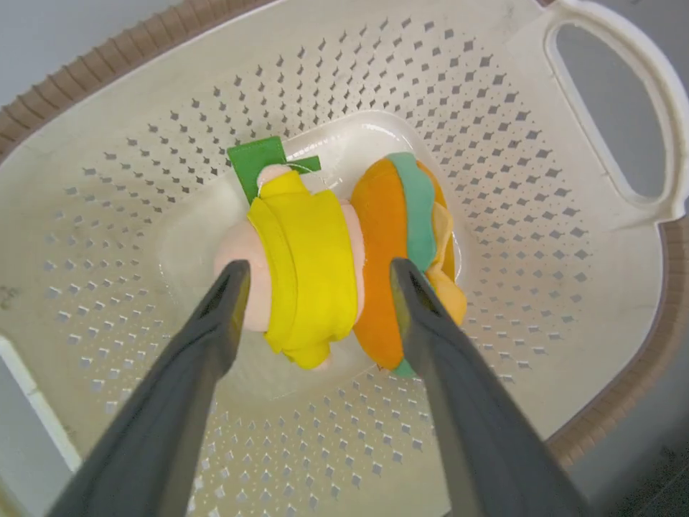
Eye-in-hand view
Measured from the camera, is the surface at <181, 203> farther than the surface at <555, 329>? Write 1 for yes and 0 for no. 1
In terms of distance to the camera, which is greater: the burger at <385, 237> or the surface at <19, 457>? surface at <19, 457>
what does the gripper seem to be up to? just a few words picking up or dropping off soft toys
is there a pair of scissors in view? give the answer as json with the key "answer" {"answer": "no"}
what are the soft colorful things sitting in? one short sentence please they're at the bottom of a white plastic basket with lots of small holes in its sides.
